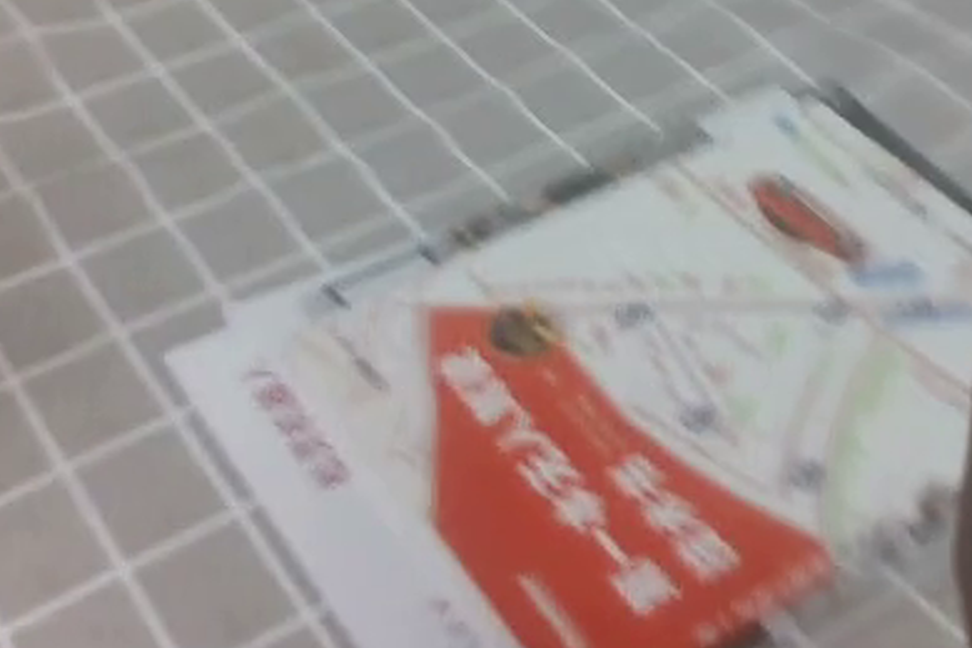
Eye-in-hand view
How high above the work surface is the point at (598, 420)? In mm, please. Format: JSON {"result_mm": 19}
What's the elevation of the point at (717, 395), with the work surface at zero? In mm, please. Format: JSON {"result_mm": 19}
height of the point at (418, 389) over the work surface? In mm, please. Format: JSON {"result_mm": 19}
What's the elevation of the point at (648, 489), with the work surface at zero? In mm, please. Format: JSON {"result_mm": 19}
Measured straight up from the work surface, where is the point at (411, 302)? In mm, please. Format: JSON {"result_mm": 20}
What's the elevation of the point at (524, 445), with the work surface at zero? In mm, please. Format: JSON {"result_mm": 19}
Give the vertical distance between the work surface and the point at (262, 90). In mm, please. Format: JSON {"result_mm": 0}
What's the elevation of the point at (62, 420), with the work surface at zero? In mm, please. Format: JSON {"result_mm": 0}
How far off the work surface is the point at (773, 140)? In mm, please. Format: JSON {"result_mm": 21}
